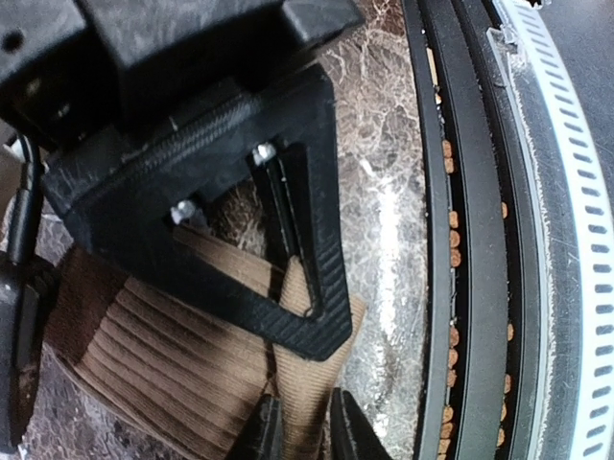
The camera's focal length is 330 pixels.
(1) camera to the spot at pixel 28,265 distance pls
Solution: approx. 0.061 m
(2) How far off is the tan sock located at 164,356 from whoever took this picture?
Solution: approx. 0.107 m
(3) Which of the spot at pixel 362,268 and the spot at pixel 556,91 is at the greater distance from the camera?
Solution: the spot at pixel 556,91
(4) Tell me if the spot at pixel 565,156 is beyond 0.085 m from the camera.
Solution: yes
(5) is the spot at pixel 465,235 behind the spot at pixel 153,390 depth-wise
Solution: yes
(6) What's the range from the camera to the spot at pixel 356,301?
Solution: approx. 0.119 m
